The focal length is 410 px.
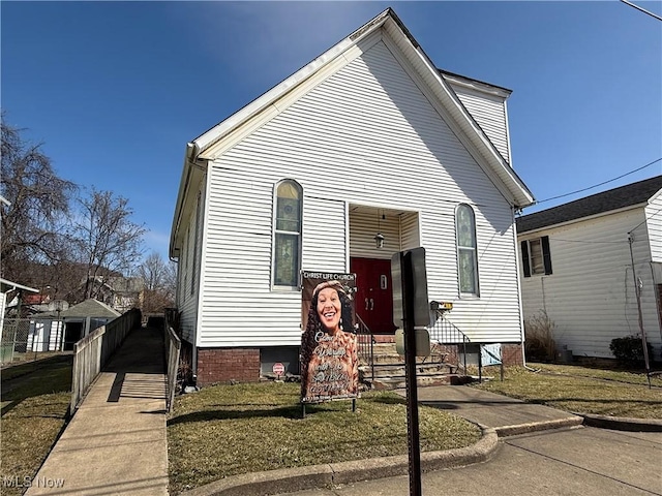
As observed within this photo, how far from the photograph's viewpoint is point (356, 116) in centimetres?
1195

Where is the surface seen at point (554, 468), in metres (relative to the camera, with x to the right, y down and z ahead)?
(2.81, 2.77, 5.16)

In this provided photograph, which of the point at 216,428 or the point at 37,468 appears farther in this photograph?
the point at 216,428

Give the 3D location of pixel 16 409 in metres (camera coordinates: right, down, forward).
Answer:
(-6.10, 3.13, 7.95)

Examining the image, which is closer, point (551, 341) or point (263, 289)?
point (263, 289)

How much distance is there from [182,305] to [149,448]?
1155 centimetres

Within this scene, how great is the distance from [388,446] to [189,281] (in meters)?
9.58

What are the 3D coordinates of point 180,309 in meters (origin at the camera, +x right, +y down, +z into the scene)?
(-6.30, 2.58, 17.19)

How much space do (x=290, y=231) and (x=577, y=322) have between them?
1436cm

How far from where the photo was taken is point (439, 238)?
12.3 meters

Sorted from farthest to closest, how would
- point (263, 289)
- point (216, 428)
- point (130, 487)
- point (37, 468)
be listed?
point (263, 289), point (216, 428), point (37, 468), point (130, 487)

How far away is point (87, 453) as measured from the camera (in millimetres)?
5176

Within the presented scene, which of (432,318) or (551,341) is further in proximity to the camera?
(551,341)

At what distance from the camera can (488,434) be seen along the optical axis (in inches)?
240

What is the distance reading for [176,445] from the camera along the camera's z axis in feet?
17.5

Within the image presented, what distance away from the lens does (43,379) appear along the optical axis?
12188 millimetres

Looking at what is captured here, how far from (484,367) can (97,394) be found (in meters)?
10.2

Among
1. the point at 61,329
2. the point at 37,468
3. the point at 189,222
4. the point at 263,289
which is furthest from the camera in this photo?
the point at 61,329

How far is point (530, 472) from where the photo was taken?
198 inches

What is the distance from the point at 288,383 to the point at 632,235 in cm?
1498

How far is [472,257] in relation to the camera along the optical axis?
42.2 feet

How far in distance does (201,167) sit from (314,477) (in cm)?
782

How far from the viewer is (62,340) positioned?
2870 centimetres
